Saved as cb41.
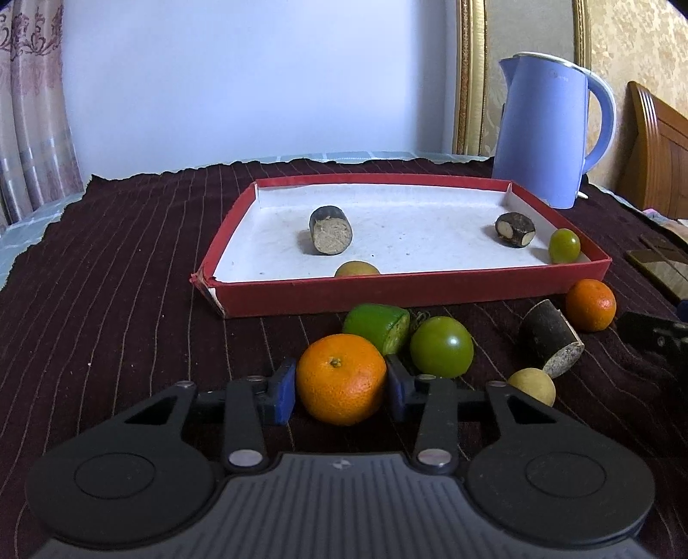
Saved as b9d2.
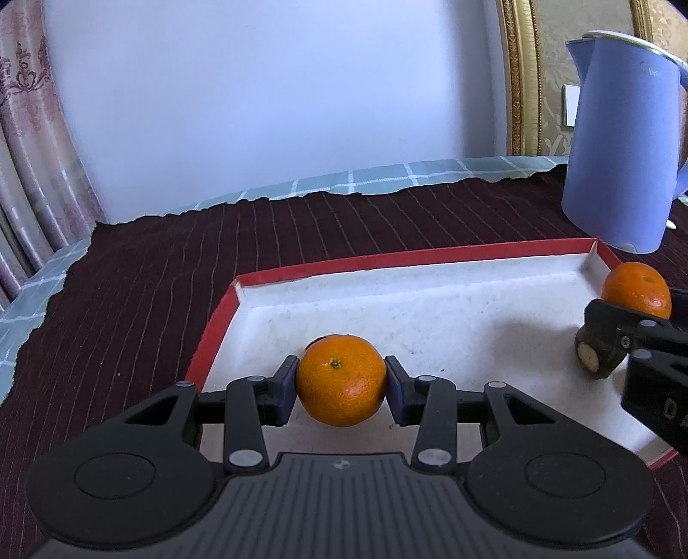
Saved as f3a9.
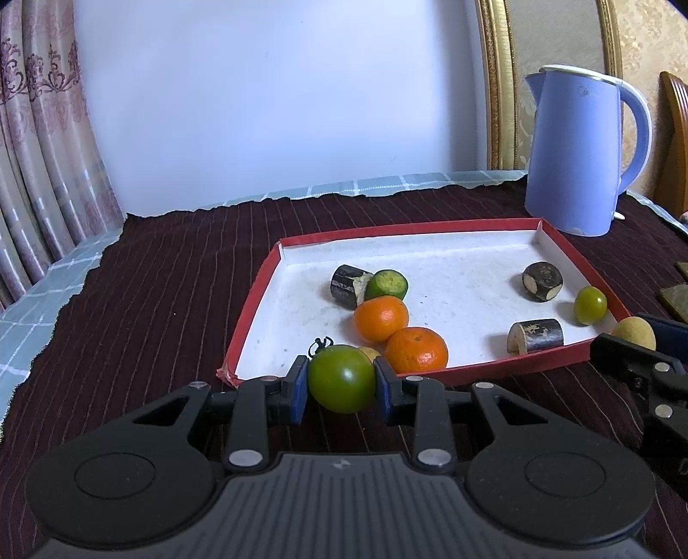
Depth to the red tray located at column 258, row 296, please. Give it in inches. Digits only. 11.3
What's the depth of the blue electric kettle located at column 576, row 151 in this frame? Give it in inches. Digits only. 12.2
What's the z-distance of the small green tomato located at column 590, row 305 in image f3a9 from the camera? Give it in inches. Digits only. 8.4
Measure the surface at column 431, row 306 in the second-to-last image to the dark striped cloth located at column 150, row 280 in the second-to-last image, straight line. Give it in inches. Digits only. 12.5
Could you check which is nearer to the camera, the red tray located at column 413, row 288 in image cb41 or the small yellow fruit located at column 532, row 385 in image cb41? small yellow fruit
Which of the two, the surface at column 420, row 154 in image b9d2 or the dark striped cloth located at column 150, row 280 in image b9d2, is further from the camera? surface at column 420, row 154 in image b9d2
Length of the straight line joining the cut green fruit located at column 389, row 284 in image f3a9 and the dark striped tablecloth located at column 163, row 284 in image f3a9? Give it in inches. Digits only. 11.7
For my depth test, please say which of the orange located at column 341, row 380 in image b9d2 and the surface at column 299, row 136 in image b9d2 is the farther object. surface at column 299, row 136 in image b9d2
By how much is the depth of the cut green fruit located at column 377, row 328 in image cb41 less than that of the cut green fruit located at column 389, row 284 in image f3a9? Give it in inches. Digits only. 4.3
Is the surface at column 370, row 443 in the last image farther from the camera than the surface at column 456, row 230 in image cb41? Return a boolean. false
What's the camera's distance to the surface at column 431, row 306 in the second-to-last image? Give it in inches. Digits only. 9.2
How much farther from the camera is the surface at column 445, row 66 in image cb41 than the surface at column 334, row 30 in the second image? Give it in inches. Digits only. 6.0
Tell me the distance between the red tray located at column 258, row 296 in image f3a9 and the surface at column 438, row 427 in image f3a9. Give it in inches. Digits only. 9.4
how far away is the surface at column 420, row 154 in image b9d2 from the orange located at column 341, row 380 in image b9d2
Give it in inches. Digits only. 27.4
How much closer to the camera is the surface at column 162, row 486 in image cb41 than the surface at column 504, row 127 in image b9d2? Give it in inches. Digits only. 19.7
